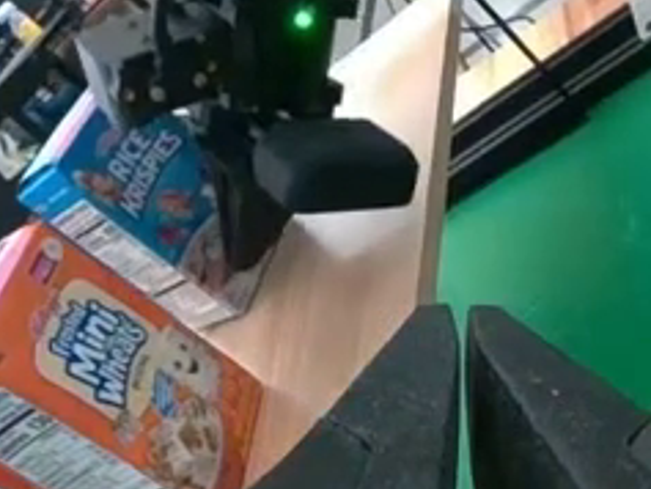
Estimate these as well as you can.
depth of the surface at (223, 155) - 16 inches
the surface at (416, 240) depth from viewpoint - 15 inches
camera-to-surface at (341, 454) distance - 3 inches
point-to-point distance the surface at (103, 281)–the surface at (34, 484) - 3 inches
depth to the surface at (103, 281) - 14 inches
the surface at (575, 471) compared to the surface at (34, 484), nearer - the surface at (575, 471)
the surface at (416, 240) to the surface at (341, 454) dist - 12 inches
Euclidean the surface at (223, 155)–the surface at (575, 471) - 14 inches
